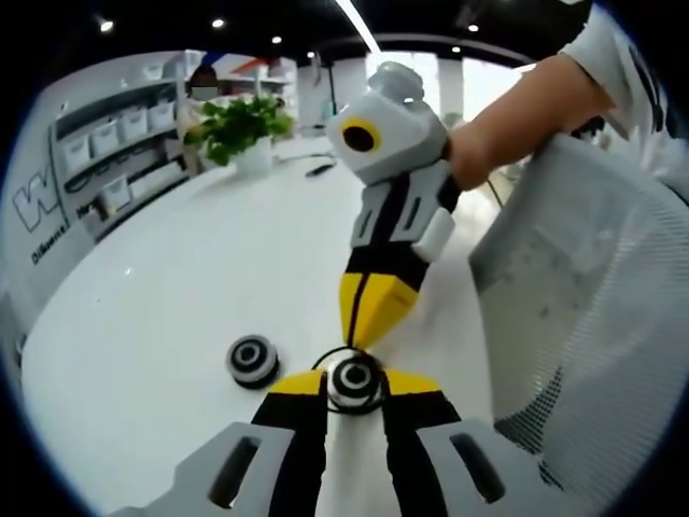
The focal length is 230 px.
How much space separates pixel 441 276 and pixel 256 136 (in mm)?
693

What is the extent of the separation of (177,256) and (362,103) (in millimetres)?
369

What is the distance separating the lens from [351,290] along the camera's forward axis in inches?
5.82

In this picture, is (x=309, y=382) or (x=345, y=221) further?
(x=345, y=221)

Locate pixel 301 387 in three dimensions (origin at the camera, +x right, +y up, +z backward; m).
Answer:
(-0.022, -0.054, -0.090)

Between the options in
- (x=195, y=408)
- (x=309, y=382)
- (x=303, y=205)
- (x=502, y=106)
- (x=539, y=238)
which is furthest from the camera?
(x=303, y=205)

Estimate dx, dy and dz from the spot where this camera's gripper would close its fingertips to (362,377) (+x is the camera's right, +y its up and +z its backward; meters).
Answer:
(0.004, -0.013, -0.019)

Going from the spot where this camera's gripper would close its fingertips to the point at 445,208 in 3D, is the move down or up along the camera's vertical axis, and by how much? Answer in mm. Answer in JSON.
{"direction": "up", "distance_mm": 94}

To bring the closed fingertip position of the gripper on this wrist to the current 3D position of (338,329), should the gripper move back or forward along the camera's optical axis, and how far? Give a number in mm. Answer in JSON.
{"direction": "forward", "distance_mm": 76}

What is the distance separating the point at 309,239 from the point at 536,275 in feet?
0.94

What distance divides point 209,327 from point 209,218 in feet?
1.09

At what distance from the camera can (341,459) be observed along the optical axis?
10.5cm

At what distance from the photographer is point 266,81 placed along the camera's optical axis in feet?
8.32

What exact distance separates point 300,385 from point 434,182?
13.6 centimetres

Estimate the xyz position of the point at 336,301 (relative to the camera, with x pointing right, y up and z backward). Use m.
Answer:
(-0.014, -0.034, -0.218)

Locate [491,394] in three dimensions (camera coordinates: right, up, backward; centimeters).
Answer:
(10.4, -9.6, -12.7)

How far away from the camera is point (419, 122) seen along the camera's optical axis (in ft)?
0.39

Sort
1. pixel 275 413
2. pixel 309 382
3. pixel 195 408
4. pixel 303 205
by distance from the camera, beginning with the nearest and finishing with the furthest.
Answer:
pixel 275 413 < pixel 309 382 < pixel 195 408 < pixel 303 205

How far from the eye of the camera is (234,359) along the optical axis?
147mm

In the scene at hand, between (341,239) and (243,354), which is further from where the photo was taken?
(341,239)

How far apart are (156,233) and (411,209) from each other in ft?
1.96

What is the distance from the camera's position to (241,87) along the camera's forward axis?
231.2 cm

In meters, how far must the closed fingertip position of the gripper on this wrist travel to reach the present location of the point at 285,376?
0.07

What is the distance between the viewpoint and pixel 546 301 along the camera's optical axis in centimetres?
16.4

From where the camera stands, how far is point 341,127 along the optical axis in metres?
0.14

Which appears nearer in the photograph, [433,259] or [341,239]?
[433,259]

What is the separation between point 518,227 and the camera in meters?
0.20
